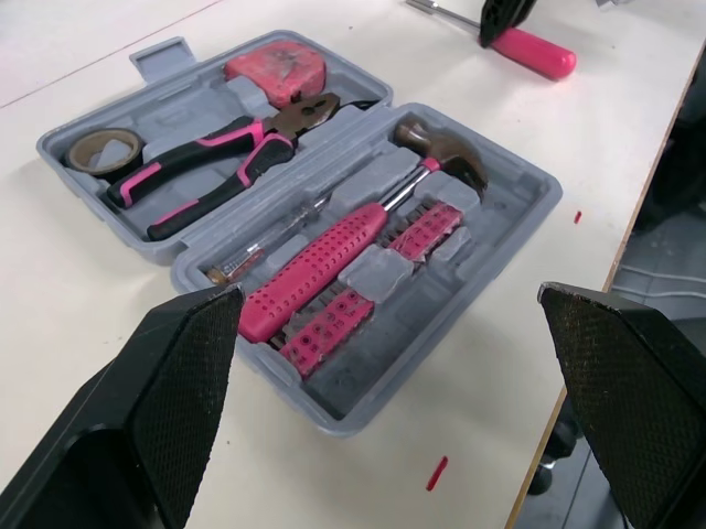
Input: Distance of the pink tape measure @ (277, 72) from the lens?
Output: 305 millimetres
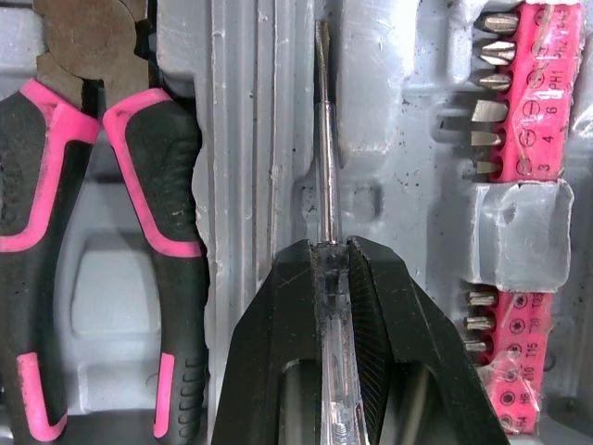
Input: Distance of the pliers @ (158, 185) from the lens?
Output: 99 millimetres
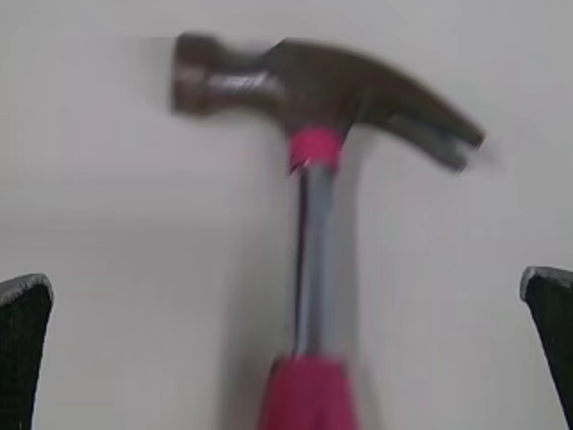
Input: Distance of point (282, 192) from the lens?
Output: 163 millimetres
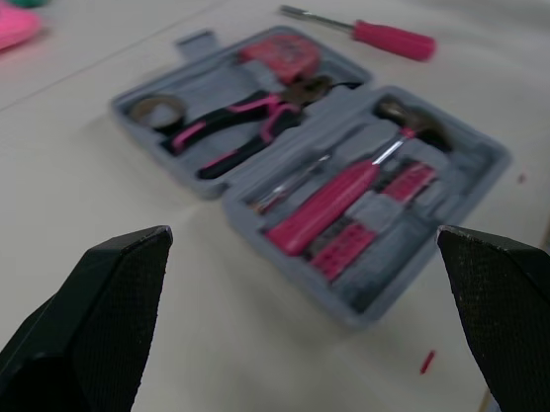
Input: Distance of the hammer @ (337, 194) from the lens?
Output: 261 millimetres
